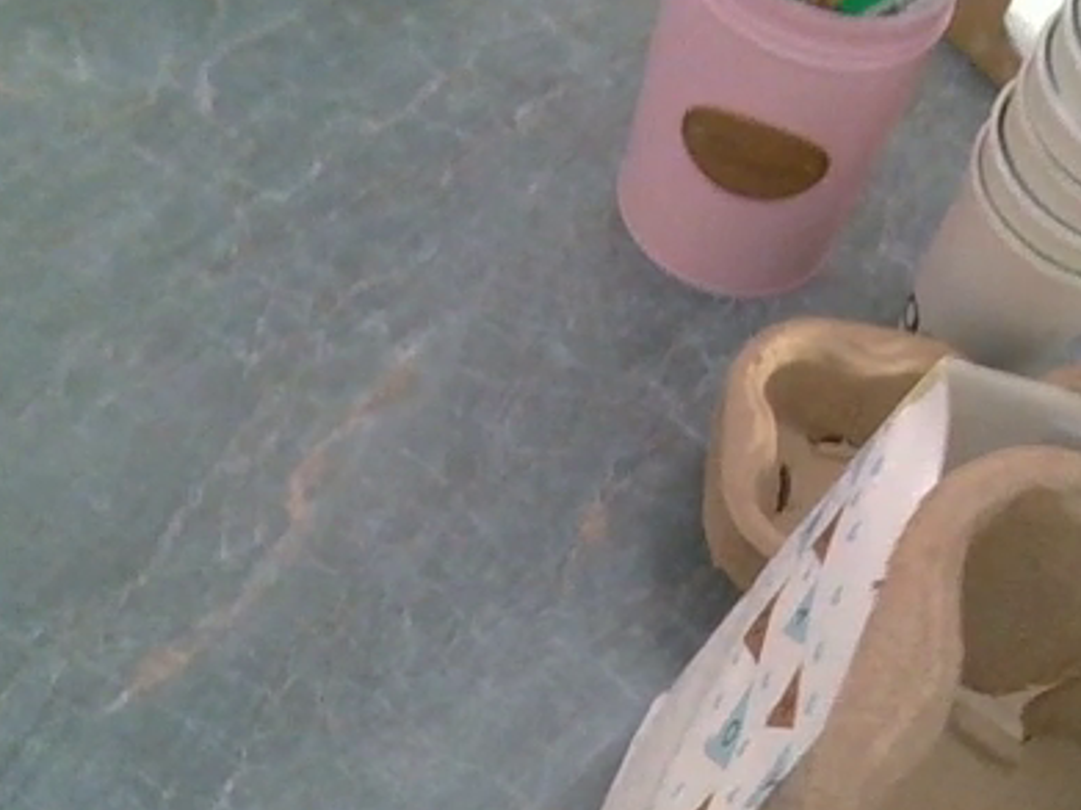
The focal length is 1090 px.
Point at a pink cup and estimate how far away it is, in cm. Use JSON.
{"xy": [775, 100], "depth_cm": 38.6}
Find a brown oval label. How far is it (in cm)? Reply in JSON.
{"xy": [756, 158], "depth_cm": 41.3}
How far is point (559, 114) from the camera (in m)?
0.512
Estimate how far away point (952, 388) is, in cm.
16.9
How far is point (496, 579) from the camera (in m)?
0.420
